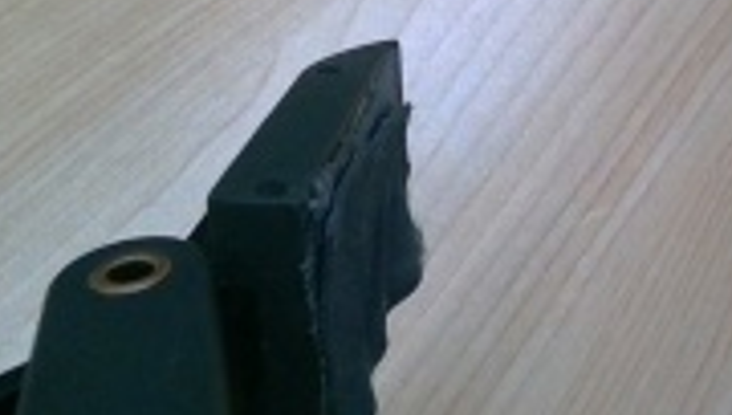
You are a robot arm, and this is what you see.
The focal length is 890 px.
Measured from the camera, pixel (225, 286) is 0.08 meters away.
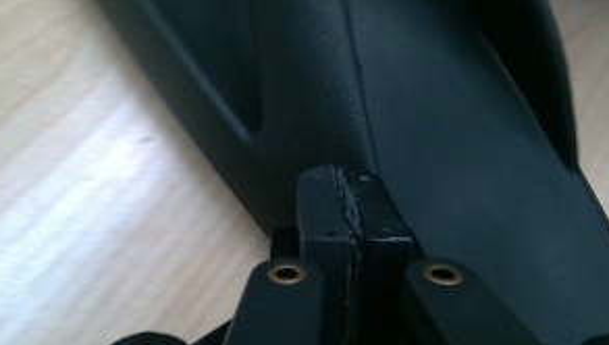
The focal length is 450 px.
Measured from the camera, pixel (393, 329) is 0.08 meters away.
